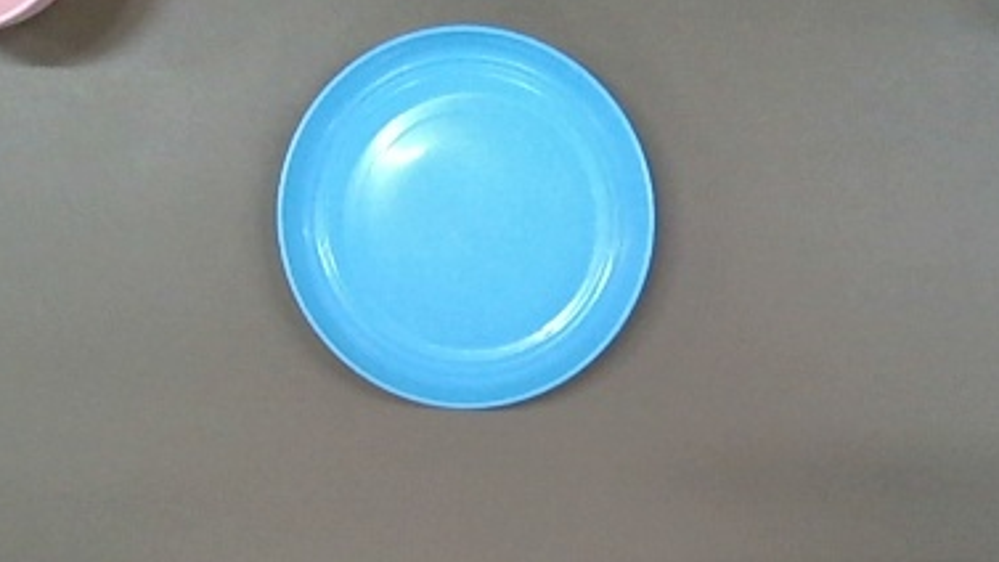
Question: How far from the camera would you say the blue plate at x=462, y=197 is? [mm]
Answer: 560 millimeters.

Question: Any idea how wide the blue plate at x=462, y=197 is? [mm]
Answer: Best guess: 201 millimeters.

